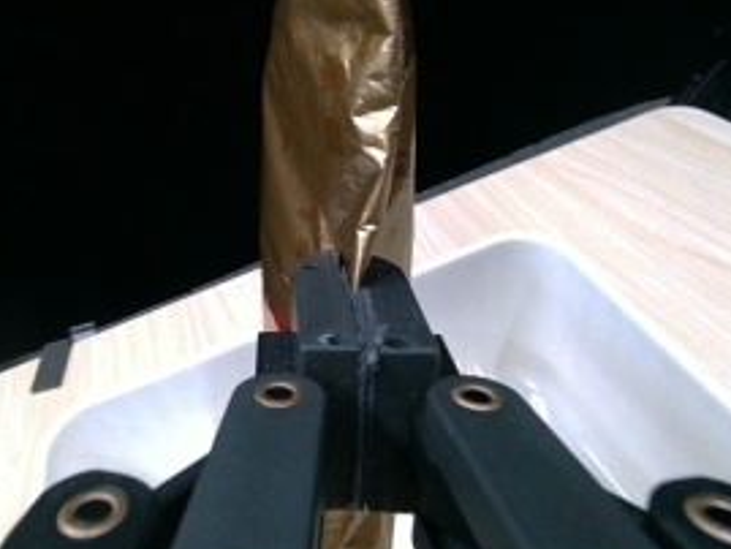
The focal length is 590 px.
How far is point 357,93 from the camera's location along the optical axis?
0.10 meters

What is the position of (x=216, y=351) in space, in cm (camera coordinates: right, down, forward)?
(-6.6, 3.4, 25.3)

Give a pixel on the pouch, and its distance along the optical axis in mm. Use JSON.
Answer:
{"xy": [335, 120], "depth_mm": 104}

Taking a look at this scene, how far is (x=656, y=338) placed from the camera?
0.739 feet

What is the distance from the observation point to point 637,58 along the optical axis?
1.17m

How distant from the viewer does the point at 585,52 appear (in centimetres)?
112.4

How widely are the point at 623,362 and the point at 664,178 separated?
0.758 ft

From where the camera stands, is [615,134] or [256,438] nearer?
[256,438]

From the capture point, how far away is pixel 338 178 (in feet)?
0.35

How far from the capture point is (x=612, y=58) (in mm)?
1153

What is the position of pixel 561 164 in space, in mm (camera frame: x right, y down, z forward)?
(146, -84, 468)

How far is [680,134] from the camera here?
18.47 inches

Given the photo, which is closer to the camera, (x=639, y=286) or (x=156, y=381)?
(x=156, y=381)

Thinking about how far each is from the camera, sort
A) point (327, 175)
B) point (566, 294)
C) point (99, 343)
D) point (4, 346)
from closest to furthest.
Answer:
point (327, 175)
point (566, 294)
point (99, 343)
point (4, 346)

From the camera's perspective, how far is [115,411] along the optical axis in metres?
0.25

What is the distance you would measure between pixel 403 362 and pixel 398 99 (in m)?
0.04

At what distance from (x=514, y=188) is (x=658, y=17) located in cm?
89.1
